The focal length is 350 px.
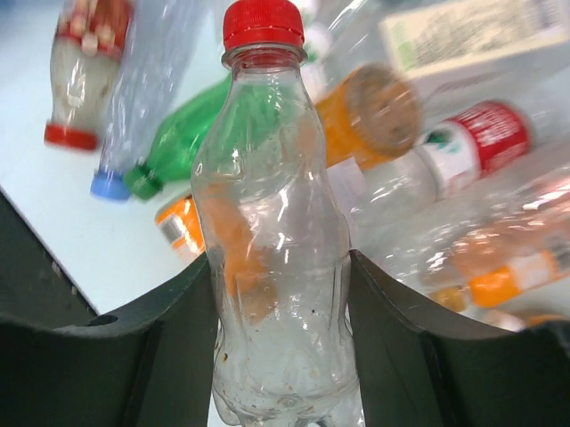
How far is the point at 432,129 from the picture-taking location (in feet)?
0.920

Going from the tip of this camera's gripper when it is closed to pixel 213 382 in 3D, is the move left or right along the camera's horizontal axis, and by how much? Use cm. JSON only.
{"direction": "left", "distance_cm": 2.5}

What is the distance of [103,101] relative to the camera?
1.006ft

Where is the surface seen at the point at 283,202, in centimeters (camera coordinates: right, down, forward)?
(-0.2, -0.4, 11.3)

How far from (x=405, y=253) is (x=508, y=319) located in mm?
96

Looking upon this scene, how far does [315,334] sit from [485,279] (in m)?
0.215

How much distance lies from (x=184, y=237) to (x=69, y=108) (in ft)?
0.522

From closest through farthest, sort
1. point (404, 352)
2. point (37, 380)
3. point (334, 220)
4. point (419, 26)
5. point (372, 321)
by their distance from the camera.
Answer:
1. point (37, 380)
2. point (404, 352)
3. point (372, 321)
4. point (334, 220)
5. point (419, 26)

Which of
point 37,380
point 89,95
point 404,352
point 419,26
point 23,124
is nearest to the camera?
point 37,380

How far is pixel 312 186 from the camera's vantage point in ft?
0.385

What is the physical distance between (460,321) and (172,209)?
9.02 inches

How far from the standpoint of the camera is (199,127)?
0.286 meters

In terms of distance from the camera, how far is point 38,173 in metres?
0.326

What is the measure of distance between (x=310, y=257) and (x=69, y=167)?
307mm

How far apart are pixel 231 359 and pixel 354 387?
0.047 m

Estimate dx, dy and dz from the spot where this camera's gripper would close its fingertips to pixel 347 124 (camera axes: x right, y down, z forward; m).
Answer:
(0.037, -0.073, 0.063)

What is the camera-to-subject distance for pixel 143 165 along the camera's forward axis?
297mm

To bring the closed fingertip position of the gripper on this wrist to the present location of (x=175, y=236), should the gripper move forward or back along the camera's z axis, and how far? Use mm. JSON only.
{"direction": "forward", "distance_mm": 117}

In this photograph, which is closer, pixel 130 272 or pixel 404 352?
pixel 404 352

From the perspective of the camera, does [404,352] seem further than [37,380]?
Yes

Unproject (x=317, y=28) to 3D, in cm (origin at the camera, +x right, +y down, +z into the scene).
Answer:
(2.5, -16.5, 30.4)

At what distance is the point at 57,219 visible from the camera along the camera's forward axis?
0.322 metres

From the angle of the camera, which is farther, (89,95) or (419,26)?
(89,95)

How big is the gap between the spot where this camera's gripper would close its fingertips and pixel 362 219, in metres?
0.174

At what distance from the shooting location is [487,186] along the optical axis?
0.276 metres

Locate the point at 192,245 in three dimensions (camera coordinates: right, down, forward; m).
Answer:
(-0.073, 0.023, 0.265)

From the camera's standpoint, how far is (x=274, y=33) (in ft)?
0.379
